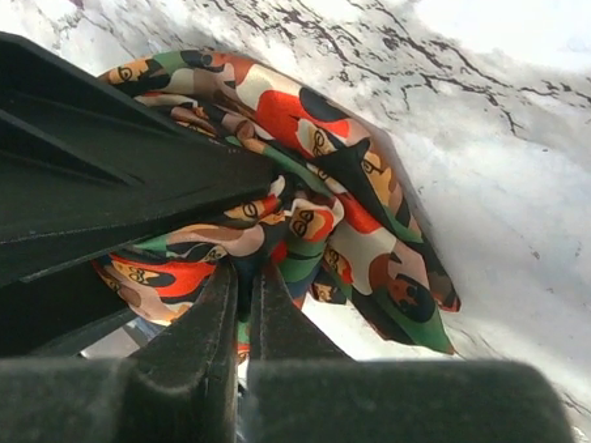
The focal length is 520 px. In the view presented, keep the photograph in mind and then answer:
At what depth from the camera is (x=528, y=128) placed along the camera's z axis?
98 millimetres

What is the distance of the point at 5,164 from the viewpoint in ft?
0.39

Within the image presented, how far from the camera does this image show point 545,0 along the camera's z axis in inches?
3.27

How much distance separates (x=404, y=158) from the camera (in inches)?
4.89

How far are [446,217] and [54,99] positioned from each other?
0.10 metres

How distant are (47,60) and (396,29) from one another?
0.276 ft

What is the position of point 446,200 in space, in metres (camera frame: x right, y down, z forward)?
(0.036, -0.005, 0.123)

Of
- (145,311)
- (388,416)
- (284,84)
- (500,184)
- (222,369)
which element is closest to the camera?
(388,416)

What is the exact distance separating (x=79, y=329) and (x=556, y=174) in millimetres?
134

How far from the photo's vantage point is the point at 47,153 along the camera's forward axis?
0.12 metres

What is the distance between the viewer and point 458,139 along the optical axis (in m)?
0.11

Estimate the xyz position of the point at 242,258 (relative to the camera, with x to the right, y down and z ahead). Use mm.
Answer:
(-13, 9, 130)

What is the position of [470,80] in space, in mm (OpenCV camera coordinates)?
(34, -28, 100)

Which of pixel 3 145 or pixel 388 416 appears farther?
pixel 3 145

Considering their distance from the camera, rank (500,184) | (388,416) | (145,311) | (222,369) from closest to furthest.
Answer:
(388,416)
(222,369)
(500,184)
(145,311)

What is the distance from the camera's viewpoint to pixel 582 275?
11.0 centimetres

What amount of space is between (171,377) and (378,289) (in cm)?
7.8

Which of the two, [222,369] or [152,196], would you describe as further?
[152,196]

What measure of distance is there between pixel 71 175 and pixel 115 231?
0.02 meters

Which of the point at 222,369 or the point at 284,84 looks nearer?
the point at 222,369

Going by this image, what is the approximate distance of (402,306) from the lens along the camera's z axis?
5.33 inches

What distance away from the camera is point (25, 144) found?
11.6 centimetres
